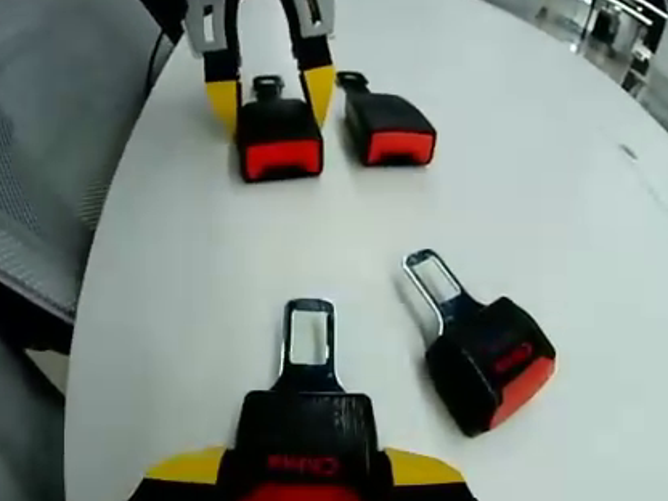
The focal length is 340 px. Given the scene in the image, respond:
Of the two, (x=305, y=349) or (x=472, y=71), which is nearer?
(x=305, y=349)

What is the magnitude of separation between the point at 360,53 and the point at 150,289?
377 mm

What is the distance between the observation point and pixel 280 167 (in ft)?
0.679

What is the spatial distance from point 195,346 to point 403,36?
0.541 metres

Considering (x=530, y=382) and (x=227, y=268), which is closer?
(x=530, y=382)

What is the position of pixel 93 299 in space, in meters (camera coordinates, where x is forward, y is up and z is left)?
(0.153, -0.024, 0.132)

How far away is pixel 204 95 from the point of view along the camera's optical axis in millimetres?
290

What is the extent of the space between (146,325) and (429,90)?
34.5 centimetres

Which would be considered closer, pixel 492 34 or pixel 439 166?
pixel 439 166

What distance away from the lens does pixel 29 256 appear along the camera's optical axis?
134 millimetres

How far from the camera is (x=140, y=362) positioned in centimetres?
13.7

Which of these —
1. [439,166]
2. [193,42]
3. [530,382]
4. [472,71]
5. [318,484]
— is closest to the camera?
[318,484]

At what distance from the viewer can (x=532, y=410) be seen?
5.60 inches

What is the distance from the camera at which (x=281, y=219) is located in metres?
0.199

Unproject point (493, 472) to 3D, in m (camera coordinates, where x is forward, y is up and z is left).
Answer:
(0.122, -0.100, -0.079)

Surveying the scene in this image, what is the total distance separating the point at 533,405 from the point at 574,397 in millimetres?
34

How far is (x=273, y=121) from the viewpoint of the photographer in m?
0.211

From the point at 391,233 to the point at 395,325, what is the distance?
0.192 feet

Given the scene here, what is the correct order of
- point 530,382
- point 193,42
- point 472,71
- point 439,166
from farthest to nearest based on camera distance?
point 472,71
point 439,166
point 193,42
point 530,382

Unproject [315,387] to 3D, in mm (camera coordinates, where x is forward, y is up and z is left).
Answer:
(128, -54, 7)

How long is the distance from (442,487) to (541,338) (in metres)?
0.093

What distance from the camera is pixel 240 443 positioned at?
0.102m

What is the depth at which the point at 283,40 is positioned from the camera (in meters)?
0.400
